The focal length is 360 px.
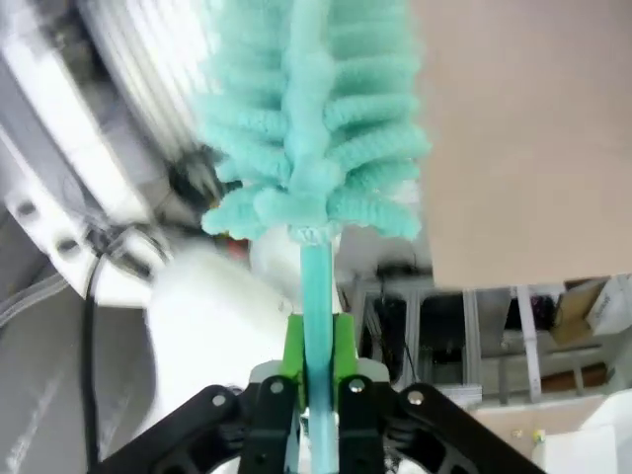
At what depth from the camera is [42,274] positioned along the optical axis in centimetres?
104.6

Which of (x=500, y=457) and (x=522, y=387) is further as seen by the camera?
(x=522, y=387)

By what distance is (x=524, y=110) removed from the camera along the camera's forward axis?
331mm

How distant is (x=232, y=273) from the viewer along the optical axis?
0.307m

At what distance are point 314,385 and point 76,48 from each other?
2.183 ft

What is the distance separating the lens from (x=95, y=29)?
18.62 inches

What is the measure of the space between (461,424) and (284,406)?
0.050 m

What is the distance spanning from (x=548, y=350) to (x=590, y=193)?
2271 mm

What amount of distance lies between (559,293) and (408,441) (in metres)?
1.834

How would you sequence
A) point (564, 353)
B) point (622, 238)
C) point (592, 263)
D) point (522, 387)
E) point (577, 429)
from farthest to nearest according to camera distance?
point (564, 353)
point (522, 387)
point (577, 429)
point (592, 263)
point (622, 238)

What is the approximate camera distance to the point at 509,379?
1959 millimetres

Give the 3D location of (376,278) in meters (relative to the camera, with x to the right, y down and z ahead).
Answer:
(0.305, 0.177, 1.768)

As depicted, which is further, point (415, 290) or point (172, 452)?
point (415, 290)

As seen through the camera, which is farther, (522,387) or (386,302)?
(522,387)

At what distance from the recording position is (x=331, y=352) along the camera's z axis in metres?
0.118

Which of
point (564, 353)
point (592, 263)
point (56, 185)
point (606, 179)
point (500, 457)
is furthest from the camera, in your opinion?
point (564, 353)

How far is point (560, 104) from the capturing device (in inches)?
12.26

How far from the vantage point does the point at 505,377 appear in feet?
6.525

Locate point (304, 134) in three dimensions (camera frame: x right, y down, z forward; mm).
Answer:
(-3, -27, 87)

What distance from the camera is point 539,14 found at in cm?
25.2

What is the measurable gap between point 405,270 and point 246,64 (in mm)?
1696

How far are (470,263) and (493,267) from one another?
1.52 inches

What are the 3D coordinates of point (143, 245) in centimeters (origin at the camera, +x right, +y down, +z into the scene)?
(-38.0, 0.4, 72.8)
